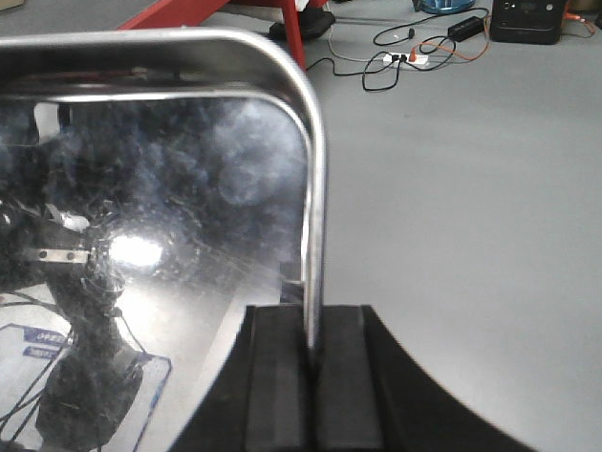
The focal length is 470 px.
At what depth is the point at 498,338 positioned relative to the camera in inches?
46.83

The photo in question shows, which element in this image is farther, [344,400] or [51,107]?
[51,107]

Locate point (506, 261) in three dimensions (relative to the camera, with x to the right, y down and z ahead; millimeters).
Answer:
(607, 104, 1410)

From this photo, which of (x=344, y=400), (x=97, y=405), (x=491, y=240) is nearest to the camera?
(x=344, y=400)

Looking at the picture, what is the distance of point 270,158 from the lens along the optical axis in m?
0.170

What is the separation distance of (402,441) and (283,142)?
12.0 centimetres

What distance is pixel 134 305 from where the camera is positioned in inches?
7.13

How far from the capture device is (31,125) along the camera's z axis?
0.201 m

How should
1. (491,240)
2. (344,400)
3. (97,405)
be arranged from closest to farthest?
1. (344,400)
2. (97,405)
3. (491,240)

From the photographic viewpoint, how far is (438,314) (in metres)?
1.363

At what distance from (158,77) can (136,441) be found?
131 millimetres

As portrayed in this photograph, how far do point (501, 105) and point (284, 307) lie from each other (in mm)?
1908

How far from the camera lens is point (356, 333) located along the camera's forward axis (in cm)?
10.6

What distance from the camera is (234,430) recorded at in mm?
80

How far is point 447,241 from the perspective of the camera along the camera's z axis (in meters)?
1.515

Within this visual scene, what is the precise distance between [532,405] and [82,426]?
3.702 ft

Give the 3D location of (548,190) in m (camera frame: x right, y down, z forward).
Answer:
(0.803, -0.115, 1.544)

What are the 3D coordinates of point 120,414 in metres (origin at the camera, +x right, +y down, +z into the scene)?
(-0.062, 0.065, 0.166)

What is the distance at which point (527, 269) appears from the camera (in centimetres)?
140.3

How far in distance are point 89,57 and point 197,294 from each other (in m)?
0.097

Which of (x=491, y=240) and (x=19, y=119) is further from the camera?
(x=491, y=240)

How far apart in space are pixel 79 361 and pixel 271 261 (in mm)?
78
